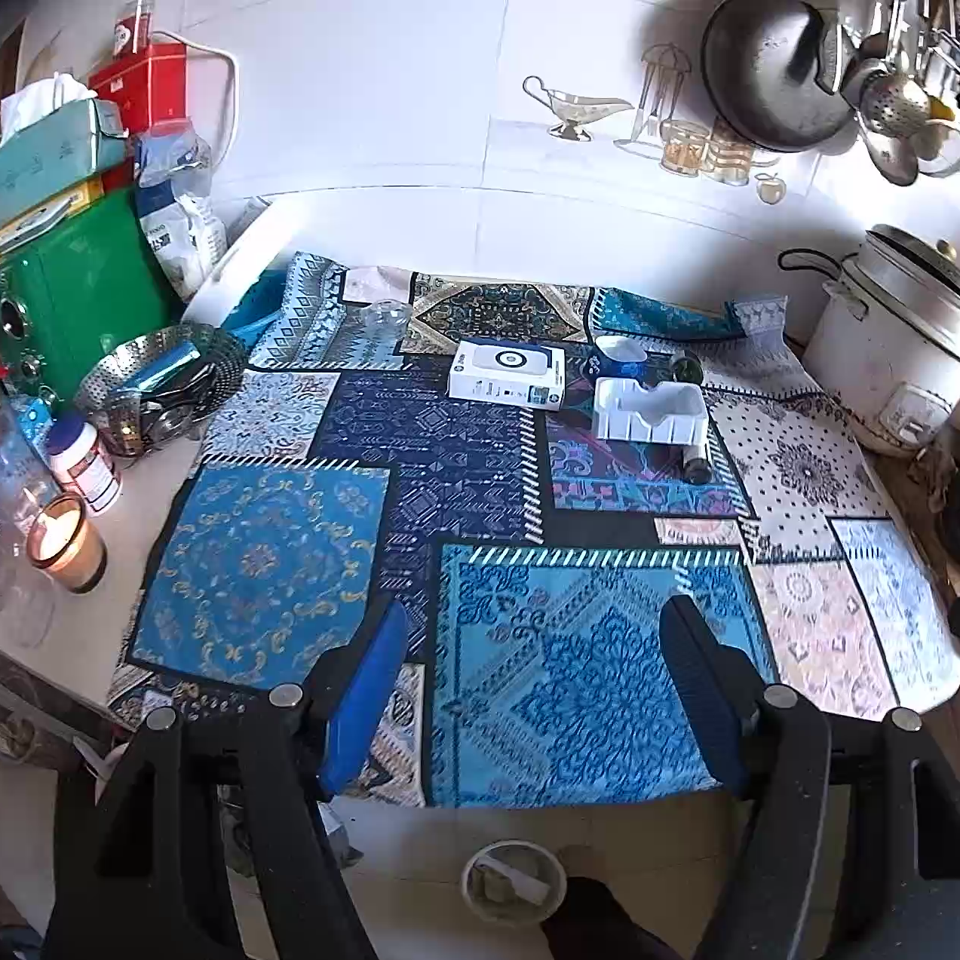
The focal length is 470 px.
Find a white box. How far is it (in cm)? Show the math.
Position in the image: (507, 374)
Endpoints: (450, 368), (565, 380)
Span in pixels = √((565 - 450)² + (380 - 368)²) = 116 px
True span ≈ 11.2 cm
Distance = focal length × true span / span in pixels = 470 × 11.2 / 116 = 45.4 cm
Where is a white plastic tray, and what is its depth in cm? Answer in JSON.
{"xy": [649, 412], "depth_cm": 43.4}
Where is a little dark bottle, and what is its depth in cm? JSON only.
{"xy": [694, 460], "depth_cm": 40.9}
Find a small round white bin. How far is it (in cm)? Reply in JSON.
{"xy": [515, 878], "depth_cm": 62.4}
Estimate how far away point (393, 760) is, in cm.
23.1
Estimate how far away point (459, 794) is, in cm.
23.1
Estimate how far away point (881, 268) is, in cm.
40.1
